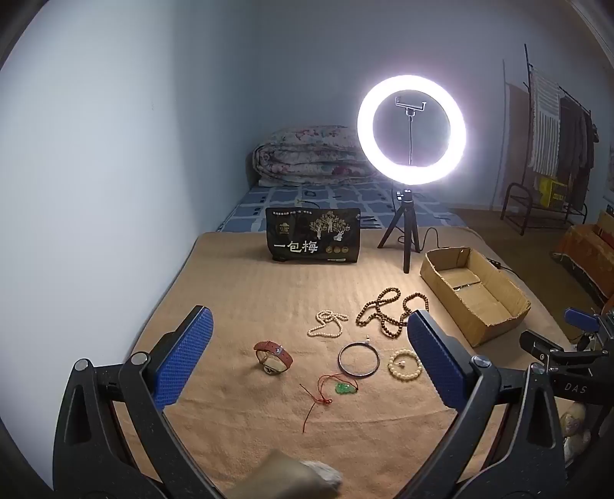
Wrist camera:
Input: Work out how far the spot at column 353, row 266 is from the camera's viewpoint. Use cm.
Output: About 59.8 cm.
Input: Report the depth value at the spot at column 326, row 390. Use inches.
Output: Close to 12.2 in.
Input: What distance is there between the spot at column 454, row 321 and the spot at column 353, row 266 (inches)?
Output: About 11.4 in apart.
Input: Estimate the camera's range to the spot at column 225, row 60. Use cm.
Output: About 77.8 cm.
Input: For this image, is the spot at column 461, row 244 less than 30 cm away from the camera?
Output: no
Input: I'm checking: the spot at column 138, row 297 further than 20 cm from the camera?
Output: yes
